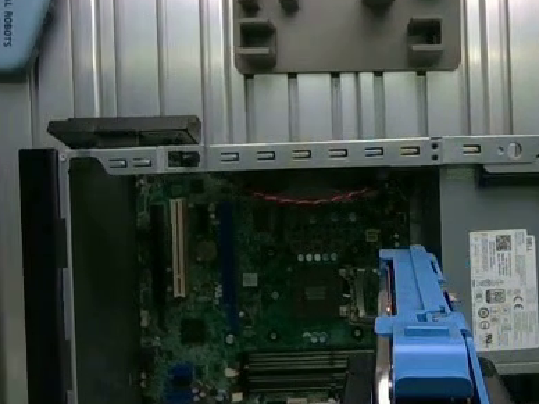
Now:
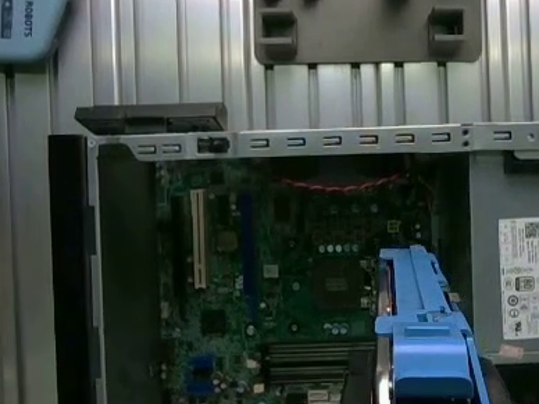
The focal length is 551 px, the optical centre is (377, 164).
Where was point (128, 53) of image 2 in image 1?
[108, 62]
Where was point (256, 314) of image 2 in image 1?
[235, 323]
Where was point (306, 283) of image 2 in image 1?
[285, 292]
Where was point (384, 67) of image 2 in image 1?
[363, 76]
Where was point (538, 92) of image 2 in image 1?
[517, 99]
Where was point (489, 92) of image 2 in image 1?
[469, 100]
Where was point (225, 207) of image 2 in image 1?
[205, 216]
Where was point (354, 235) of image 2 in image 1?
[333, 244]
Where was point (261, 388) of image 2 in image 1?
[240, 396]
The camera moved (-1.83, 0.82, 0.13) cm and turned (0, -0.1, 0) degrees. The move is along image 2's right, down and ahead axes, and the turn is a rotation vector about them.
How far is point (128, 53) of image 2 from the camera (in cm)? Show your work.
In image 1: (108, 62)
Lens distortion: small
Without the rotation = (108, 62) rotated by (0, 0.1, 0) degrees = (109, 62)
Shift in x = 109 − 128 = -19 px
Pixels from centre = 109 − 377 = -268 px
Depth = (focal length × move right − pixels from centre × move ahead) / shift = (551 × (-1.83) − (-268) × 0.13) / (-19) = (-1008.33 − (-34.84)) / (-19) = -973.49 / (-19) = 51.2 cm
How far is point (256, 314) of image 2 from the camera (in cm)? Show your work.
In image 1: (235, 323)
Lens distortion: small
Without the rotation = (235, 323) rotated by (0, 0.1, 0) degrees = (236, 323)
Shift in x = 236 − 256 = -20 px
Pixels from centre = 236 − 377 = -141 px
Depth = (focal length × move right − pixels from centre × move ahead) / shift = (551 × (-1.83) − (-141) × 0.13) / (-20) = (-1008.33 − (-18.33)) / (-20) = -990 / (-20) = 49.5 cm
